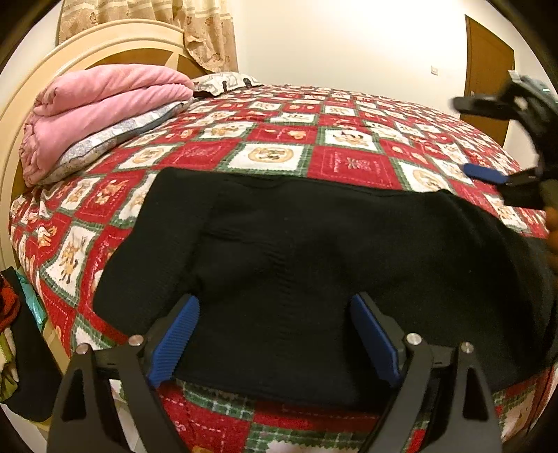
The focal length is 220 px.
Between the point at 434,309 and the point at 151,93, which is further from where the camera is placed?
the point at 151,93

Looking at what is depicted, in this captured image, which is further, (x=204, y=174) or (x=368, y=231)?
(x=204, y=174)

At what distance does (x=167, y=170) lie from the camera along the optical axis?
0.15 m

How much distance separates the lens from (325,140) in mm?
272

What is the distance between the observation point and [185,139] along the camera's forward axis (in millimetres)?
306

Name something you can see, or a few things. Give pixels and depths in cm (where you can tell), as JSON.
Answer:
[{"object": "black pants", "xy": [296, 251], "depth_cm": 11.8}, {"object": "brown door", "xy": [488, 80]}, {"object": "cream headboard", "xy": [21, 105]}, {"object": "folded pink blanket", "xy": [98, 112]}]

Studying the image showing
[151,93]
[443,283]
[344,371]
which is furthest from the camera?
[151,93]

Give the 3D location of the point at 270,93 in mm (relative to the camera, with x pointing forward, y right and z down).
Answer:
(743, -11, -599)

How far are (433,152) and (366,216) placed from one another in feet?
1.11

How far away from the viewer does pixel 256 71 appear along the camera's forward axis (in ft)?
5.71

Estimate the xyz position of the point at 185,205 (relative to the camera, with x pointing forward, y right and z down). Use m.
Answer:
(0.134, -0.059, -0.022)

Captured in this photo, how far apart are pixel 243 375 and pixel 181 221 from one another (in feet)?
0.32

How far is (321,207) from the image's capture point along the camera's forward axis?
0.441ft

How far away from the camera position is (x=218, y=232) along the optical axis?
4.98 inches

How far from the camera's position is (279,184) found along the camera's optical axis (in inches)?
5.87

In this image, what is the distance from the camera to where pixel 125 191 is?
0.675 feet

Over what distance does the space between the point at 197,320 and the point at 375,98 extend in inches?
48.80
